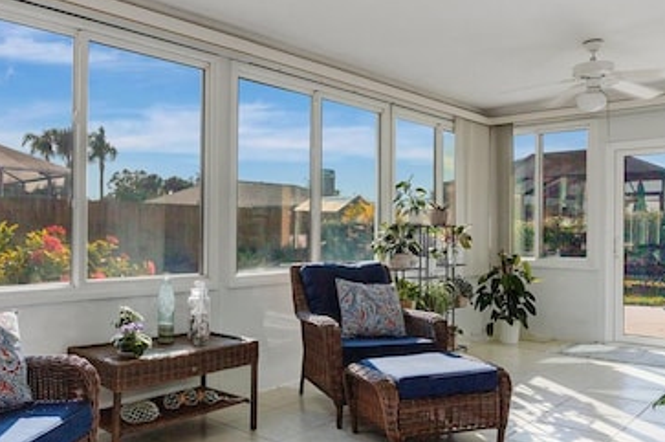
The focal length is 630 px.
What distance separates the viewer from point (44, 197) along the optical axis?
332cm

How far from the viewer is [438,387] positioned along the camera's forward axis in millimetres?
3242

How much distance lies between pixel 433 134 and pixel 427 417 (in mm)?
3811

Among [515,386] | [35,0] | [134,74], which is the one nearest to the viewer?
[35,0]

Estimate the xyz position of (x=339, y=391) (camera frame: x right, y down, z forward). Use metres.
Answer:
(0.04, 0.99, 3.65)

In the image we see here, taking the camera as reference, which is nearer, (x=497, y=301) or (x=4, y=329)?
(x=4, y=329)

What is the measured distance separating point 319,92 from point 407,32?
3.14 feet

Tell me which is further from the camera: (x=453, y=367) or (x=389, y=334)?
(x=389, y=334)

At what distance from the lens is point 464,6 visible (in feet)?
12.8

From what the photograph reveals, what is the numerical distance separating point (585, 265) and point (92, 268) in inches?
197

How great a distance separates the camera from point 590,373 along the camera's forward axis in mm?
5218

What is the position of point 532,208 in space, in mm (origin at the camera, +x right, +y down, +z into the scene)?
(2131, -133, 6971)

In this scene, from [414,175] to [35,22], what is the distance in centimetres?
382

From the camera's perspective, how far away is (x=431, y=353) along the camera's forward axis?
152 inches

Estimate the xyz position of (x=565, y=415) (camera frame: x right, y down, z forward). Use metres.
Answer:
(1.44, 1.22, 4.04)

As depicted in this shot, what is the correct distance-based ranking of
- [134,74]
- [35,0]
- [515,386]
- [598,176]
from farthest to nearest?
[598,176] → [515,386] → [134,74] → [35,0]

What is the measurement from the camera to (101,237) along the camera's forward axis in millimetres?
3585

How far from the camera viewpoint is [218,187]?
4.21 m

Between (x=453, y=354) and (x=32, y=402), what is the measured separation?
2319 mm

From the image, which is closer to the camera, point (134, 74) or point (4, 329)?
point (4, 329)

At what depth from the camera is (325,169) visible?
517 cm

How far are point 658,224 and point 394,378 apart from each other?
4.20 metres

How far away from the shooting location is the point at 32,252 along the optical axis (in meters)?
3.25
